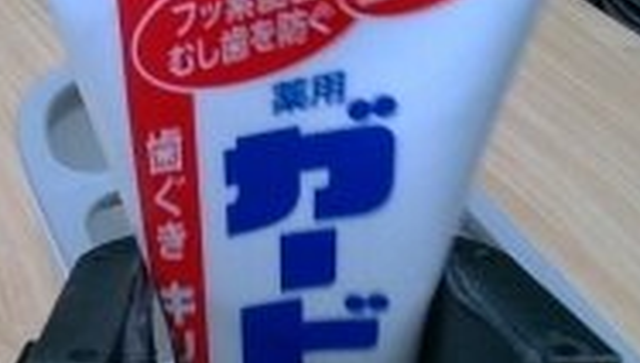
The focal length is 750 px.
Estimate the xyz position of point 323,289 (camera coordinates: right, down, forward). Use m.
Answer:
(0.000, 0.012, 0.080)

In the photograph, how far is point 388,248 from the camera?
80 mm

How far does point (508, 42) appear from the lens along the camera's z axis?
2.95 inches

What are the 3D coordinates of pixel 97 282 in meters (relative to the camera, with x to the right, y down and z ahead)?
(-0.026, 0.012, 0.083)

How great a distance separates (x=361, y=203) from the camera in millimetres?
77

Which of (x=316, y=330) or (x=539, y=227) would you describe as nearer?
(x=316, y=330)

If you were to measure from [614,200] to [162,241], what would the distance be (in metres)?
0.283

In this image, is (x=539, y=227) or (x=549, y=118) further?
(x=549, y=118)

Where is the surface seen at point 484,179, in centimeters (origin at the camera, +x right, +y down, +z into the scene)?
(6.7, 0.0, 32.2)

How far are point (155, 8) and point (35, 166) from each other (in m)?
0.072

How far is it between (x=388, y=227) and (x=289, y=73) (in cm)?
2.0

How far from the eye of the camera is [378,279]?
0.081 m

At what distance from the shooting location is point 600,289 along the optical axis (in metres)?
0.288

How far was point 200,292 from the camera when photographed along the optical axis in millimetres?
78

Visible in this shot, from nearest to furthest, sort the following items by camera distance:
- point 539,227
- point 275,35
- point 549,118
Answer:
point 275,35, point 539,227, point 549,118

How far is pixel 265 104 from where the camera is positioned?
0.230 feet

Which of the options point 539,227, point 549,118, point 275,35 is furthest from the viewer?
point 549,118

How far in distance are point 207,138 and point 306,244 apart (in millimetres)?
16

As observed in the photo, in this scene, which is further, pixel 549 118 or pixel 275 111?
pixel 549 118

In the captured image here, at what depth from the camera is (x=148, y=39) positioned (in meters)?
0.066

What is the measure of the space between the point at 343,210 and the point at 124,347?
27mm

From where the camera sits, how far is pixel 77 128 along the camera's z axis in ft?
0.498
